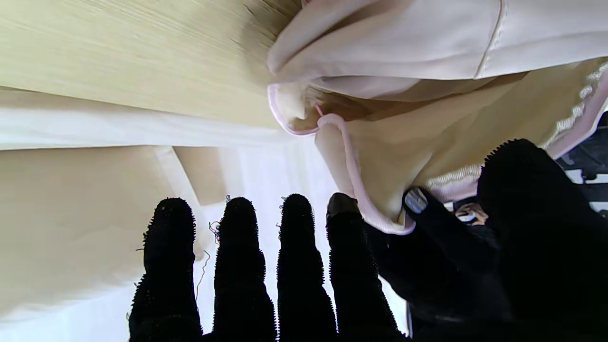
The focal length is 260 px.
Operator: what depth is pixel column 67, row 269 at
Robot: approx. 33.8 centimetres
